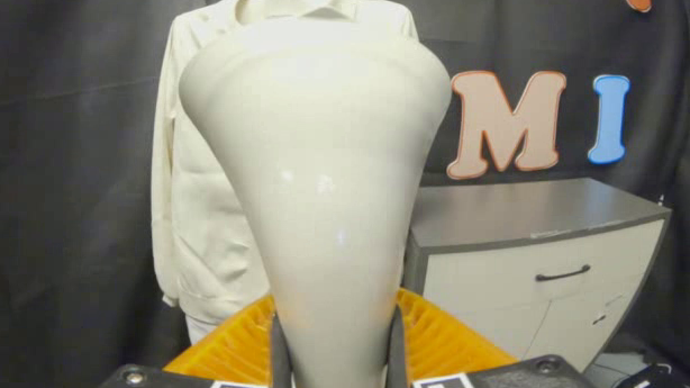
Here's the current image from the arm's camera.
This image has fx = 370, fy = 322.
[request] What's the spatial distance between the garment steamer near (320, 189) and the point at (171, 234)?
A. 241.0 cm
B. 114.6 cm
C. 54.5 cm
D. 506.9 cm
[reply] C. 54.5 cm
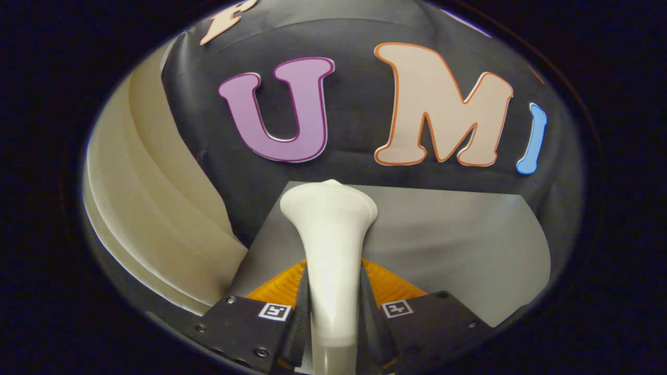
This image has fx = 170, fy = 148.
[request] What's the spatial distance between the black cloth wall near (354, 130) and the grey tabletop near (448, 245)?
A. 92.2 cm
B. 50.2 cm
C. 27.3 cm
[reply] C. 27.3 cm
